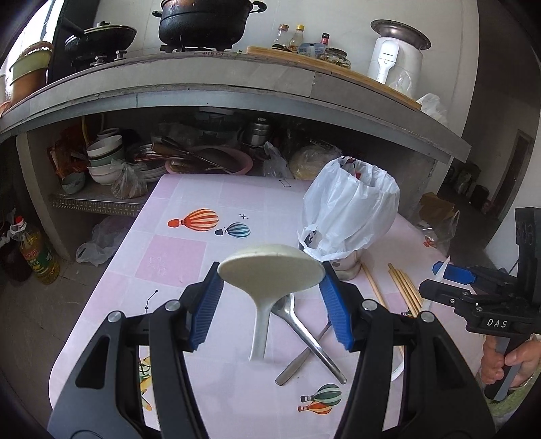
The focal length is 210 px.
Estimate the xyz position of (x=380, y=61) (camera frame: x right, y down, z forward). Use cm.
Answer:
(40.9, -57.7, 54.4)

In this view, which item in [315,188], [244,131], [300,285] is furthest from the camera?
[244,131]

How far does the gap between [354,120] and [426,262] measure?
0.377 m

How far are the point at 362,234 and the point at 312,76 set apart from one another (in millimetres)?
301

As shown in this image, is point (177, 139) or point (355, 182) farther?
point (177, 139)

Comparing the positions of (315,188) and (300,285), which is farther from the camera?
(315,188)

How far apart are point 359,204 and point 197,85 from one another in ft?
1.127

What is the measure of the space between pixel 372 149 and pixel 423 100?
311 millimetres

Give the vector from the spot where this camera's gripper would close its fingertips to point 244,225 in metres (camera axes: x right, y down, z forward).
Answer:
(-0.050, -0.015, 0.255)

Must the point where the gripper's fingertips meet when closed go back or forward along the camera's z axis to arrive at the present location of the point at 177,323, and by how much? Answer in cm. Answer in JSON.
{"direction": "back", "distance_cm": 6.5}

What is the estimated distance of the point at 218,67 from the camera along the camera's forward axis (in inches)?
11.80

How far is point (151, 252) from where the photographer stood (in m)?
0.288

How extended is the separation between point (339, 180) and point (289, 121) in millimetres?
704

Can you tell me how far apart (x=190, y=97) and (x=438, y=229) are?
4.840ft

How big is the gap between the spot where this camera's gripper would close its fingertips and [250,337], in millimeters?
144

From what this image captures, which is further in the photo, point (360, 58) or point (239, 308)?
point (360, 58)

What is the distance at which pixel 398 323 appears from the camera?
0.063 meters

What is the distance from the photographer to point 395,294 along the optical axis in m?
0.299

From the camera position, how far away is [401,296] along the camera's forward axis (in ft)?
0.975

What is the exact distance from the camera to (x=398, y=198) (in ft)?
0.816

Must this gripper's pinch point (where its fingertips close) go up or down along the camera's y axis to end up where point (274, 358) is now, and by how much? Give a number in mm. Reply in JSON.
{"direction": "down", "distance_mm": 132}

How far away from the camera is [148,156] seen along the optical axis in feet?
1.802

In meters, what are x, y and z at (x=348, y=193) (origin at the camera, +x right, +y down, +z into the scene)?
(0.090, -0.025, 0.232)

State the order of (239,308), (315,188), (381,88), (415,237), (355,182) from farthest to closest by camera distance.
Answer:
(415,237)
(381,88)
(315,188)
(239,308)
(355,182)

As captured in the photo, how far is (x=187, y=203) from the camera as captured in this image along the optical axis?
15.64 inches

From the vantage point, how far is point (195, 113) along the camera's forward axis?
0.716 metres

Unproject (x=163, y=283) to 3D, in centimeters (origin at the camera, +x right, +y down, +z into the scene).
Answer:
(-15.1, 9.7, 25.1)
